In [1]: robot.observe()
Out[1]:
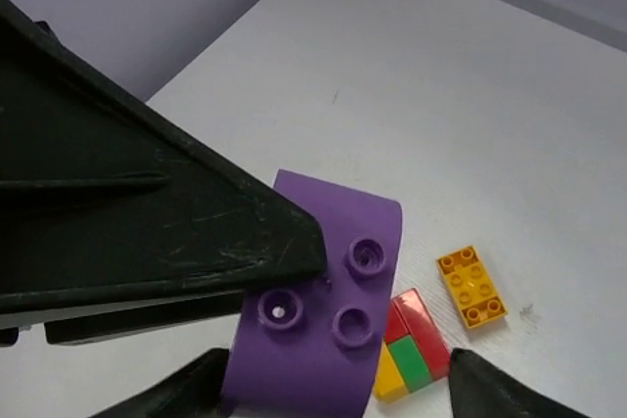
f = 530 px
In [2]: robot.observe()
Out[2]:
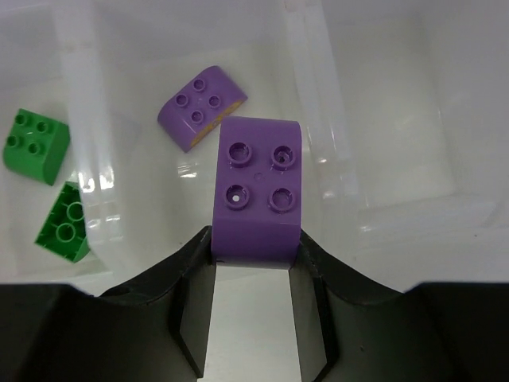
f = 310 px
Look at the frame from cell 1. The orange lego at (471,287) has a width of 0.03 metres.
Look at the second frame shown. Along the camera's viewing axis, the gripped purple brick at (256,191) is 0.12 metres out.
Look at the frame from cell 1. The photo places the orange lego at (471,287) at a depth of 0.40 metres.
